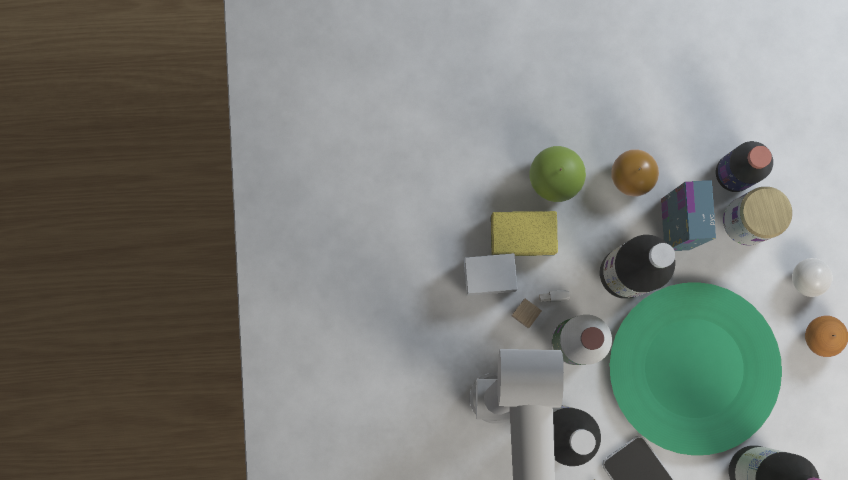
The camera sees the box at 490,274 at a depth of 1.8 meters.
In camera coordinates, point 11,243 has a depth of 2.7 meters.
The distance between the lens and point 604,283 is 1.9 meters.
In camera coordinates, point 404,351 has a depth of 1.9 meters.
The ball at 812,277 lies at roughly 1.8 meters from the camera.
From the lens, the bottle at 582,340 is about 1.7 meters away.
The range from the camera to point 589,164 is 1.9 meters.
